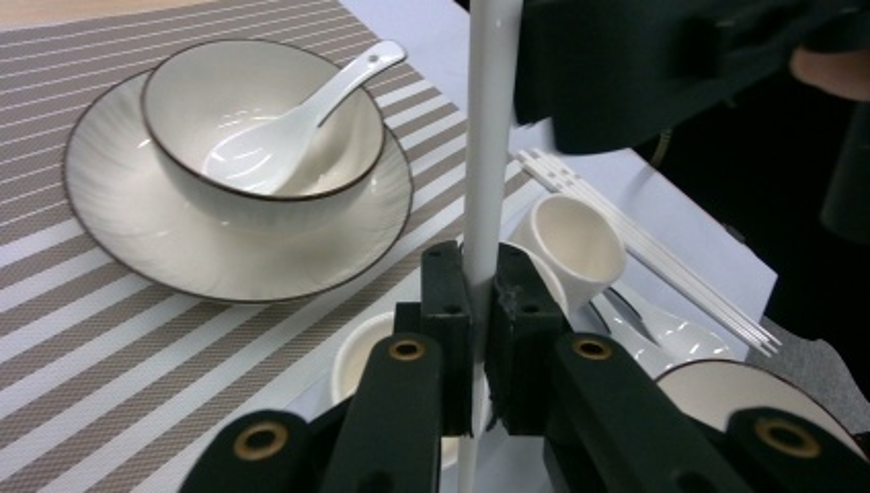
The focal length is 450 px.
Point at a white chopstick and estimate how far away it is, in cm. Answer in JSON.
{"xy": [544, 167], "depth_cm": 38.5}
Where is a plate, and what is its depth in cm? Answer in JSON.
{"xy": [222, 261], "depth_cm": 24.5}
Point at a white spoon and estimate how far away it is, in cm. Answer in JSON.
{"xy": [251, 161], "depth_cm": 24.9}
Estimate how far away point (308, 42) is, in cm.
38.4
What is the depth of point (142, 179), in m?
0.25
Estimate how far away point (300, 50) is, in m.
0.26
